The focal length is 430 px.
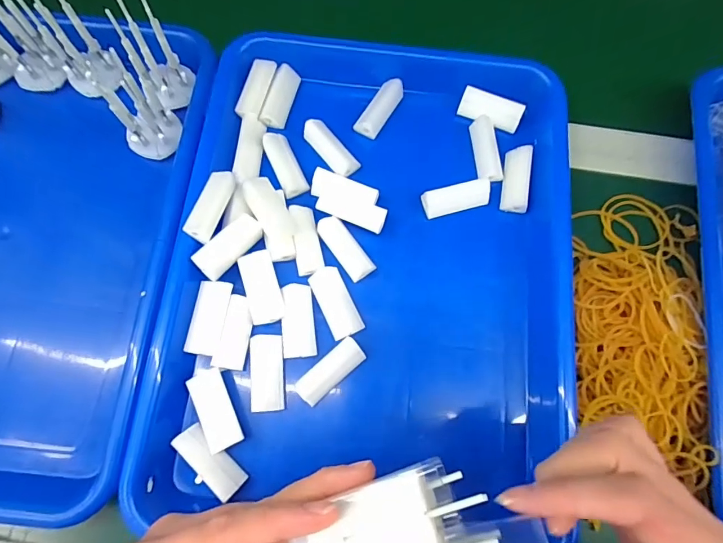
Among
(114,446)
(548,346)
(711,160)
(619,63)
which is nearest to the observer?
(114,446)

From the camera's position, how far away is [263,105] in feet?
1.02

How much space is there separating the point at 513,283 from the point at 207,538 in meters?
0.22

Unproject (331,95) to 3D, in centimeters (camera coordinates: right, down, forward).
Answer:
(-2.3, -13.6, 33.2)

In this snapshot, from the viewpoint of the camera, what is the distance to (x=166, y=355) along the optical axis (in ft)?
0.83

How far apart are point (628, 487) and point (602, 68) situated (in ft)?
4.21

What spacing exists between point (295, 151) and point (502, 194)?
0.495ft

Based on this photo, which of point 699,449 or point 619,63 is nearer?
point 699,449

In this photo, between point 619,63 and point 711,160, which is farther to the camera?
point 619,63

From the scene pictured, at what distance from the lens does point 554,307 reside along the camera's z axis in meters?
0.27

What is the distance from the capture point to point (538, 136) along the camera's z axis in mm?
313

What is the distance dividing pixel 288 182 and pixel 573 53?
1195 mm

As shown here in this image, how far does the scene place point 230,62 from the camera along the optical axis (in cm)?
30.7

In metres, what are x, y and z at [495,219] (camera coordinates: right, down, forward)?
(0.094, -0.036, 0.304)

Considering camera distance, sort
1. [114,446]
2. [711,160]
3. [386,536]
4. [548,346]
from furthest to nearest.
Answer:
[711,160] → [548,346] → [114,446] → [386,536]

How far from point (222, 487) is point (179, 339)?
88 mm

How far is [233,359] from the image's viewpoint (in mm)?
269

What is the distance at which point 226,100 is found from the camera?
0.30 meters

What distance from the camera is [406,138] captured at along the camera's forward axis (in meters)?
0.32

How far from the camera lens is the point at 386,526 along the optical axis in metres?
0.16

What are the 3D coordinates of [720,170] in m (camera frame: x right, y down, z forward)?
(0.252, -0.071, 0.302)

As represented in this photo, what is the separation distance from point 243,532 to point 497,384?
176 millimetres

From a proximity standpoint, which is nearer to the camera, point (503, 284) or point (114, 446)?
point (114, 446)
